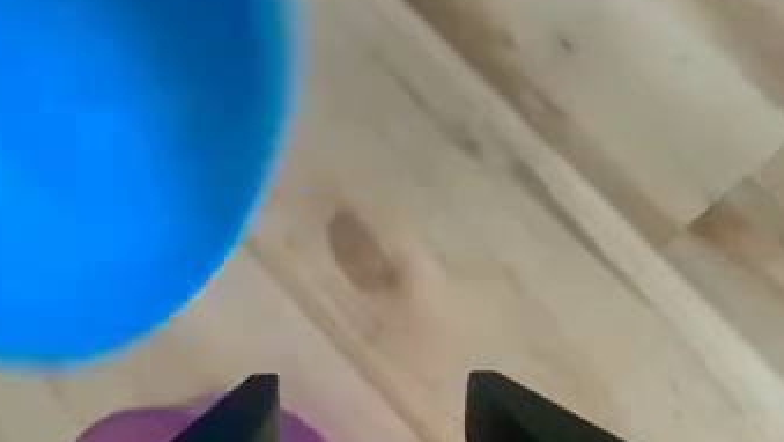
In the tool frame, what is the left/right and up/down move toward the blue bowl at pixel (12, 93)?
left by 0.080 metres / up by 0.034 metres

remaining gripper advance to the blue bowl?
0.081 metres

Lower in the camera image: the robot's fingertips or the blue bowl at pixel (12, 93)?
the robot's fingertips

